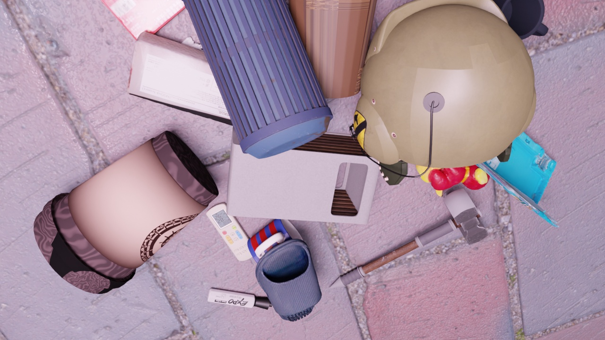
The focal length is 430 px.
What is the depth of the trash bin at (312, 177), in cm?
71.0
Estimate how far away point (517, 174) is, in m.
0.700
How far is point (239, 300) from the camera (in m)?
0.832
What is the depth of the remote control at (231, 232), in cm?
79.0
